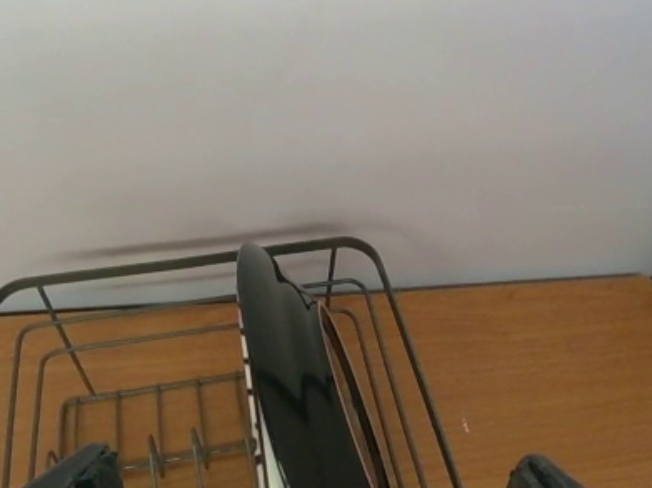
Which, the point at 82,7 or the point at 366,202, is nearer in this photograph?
the point at 82,7

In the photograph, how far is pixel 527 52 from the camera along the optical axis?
420 mm

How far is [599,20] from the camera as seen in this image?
16.12 inches

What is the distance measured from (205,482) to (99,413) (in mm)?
99

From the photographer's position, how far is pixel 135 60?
0.39 meters

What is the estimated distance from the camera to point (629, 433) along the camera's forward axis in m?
0.49

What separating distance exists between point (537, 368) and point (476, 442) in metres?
0.09

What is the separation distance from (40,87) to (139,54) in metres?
0.07

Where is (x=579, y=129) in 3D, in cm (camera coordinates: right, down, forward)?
(18.3, -8.3, 47.4)

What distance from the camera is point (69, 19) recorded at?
1.195 feet

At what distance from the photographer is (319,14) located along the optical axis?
1.255 feet

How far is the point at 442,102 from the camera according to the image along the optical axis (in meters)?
0.44

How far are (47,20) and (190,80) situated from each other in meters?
0.09

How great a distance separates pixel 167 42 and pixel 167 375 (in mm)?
256

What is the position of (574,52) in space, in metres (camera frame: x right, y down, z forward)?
(0.160, -0.124, 0.425)

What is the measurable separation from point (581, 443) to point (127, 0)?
1.420ft

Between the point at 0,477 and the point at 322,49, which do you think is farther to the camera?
the point at 0,477

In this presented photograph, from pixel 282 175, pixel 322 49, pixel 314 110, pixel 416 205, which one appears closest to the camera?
pixel 322 49

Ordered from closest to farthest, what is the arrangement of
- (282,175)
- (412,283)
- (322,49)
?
1. (322,49)
2. (282,175)
3. (412,283)

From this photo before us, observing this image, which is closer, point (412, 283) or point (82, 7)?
point (82, 7)

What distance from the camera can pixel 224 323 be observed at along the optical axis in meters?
0.54

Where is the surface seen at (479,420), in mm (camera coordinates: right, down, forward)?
(116, 134, 496)

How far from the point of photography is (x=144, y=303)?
21.88 inches
